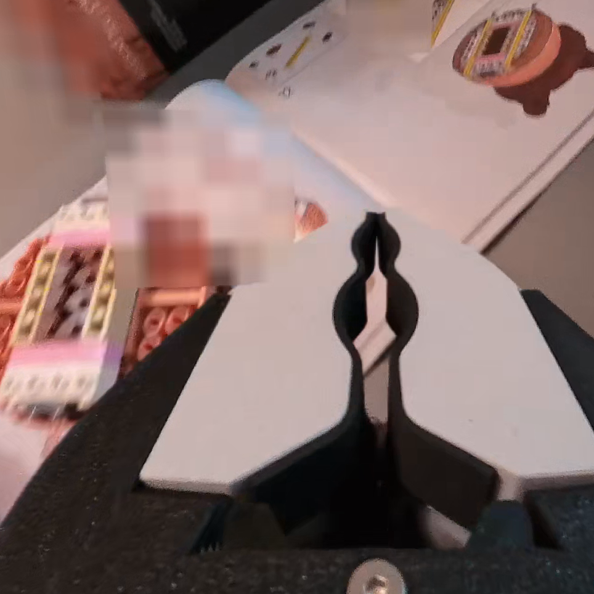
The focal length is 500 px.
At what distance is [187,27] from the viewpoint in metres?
0.279

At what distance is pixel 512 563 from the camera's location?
52mm

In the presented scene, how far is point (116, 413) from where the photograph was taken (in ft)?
0.266

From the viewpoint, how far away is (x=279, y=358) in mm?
85

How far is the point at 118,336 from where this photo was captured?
0.165m

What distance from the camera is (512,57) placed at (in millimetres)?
226

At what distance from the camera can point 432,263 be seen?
3.95 inches

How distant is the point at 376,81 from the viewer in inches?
9.73
